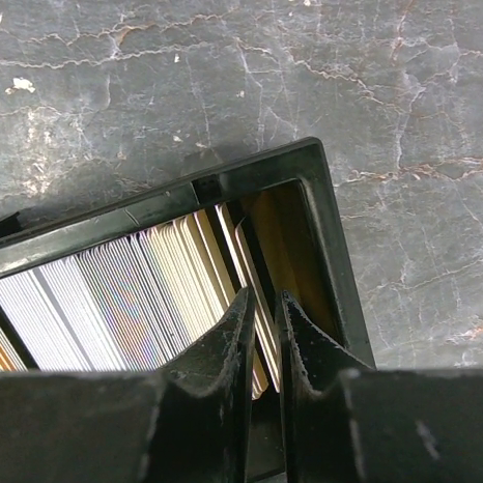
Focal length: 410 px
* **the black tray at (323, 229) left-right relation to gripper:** Right.
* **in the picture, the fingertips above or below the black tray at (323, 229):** Below.
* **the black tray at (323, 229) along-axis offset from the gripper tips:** 1.5 cm.
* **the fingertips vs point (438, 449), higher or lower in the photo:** Higher.
